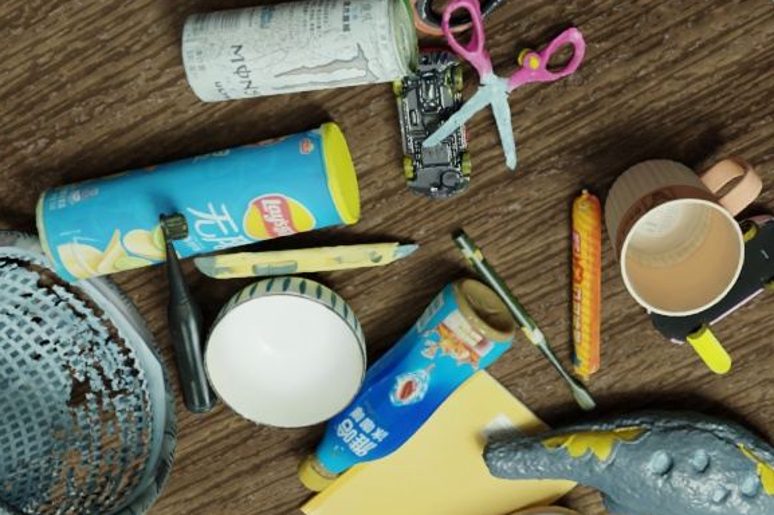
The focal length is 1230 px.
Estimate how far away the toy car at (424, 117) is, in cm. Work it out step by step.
Edge pixels: (426, 48), (437, 200)
True size parallel to the image plane: about 10.6 cm
Apparent size = sqrt((437 - 426)^2 + (200 - 48)^2) = 152 px
Depth = focal length * true size / apparent size = 1230 * 10.6 / 152 = 85.8 cm
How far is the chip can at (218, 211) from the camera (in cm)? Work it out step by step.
Edge pixels: (40, 244), (355, 169)
True size parallel to the image plane: about 22.6 cm
Apparent size = sqrt((355 - 40)^2 + (244 - 169)^2) = 324 px
Depth = focal length * true size / apparent size = 1230 * 22.6 / 324 = 85.8 cm
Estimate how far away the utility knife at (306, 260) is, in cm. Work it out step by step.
Edge pixels: (195, 267), (412, 252)
True size parallel to the image plane: about 15.8 cm
Apparent size = sqrt((412 - 195)^2 + (267 - 252)^2) = 218 px
Depth = focal length * true size / apparent size = 1230 * 15.8 / 218 = 89.1 cm
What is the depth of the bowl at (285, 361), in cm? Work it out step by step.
Edge pixels: (204, 352), (366, 352)
True size parallel to the image plane: about 12.1 cm
Apparent size = 366 - 204 = 162 px
Depth = focal length * true size / apparent size = 1230 * 12.1 / 162 = 91.9 cm
